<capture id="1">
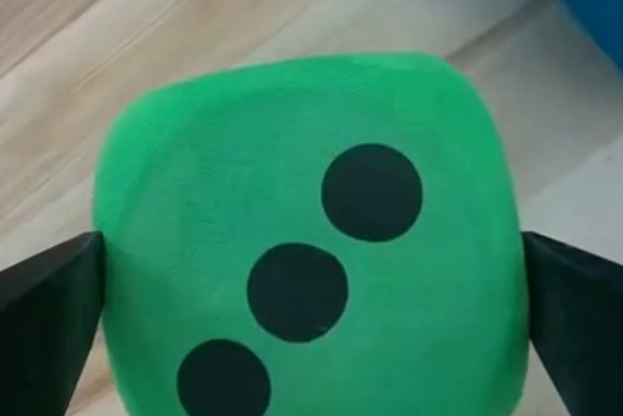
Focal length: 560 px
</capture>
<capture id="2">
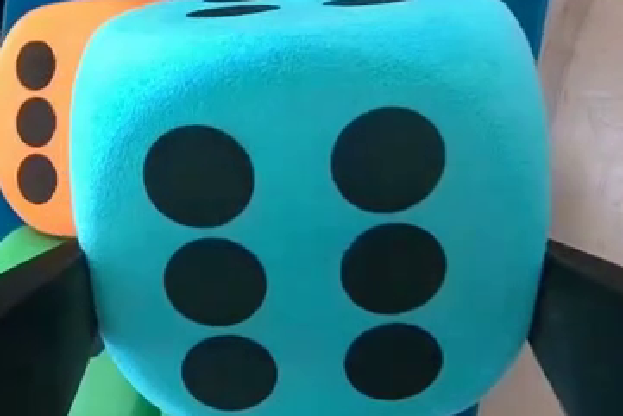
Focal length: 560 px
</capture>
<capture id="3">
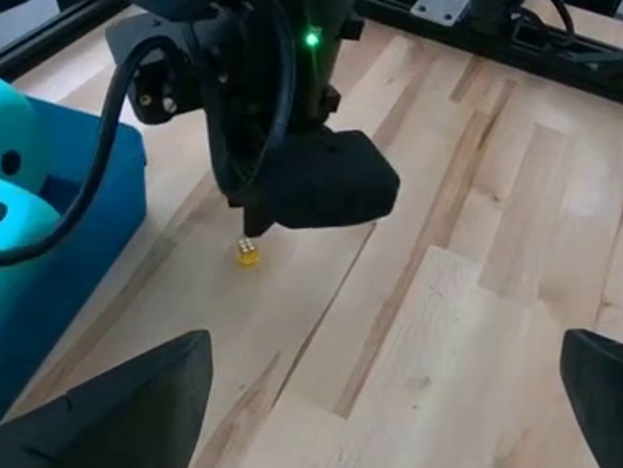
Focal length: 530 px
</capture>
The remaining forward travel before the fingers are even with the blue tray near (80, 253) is 20 cm.
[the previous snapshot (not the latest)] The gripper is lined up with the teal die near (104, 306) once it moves 4 cm left and 0 cm down.
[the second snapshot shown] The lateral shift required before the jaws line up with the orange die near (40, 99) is 8 cm left.
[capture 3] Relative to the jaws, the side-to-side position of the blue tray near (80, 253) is 17 cm left.
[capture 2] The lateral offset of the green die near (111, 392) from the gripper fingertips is 6 cm left.
